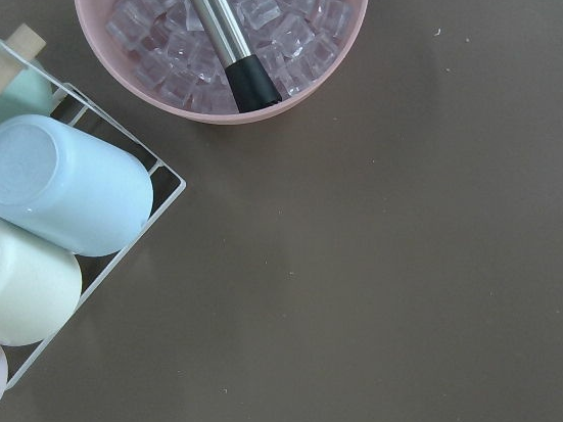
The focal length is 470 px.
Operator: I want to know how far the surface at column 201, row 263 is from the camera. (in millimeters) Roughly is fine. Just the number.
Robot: 406
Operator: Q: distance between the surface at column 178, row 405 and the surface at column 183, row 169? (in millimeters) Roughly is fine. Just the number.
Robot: 200
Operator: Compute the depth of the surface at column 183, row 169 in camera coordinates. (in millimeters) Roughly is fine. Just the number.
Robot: 413
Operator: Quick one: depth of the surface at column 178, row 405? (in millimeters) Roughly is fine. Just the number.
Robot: 395
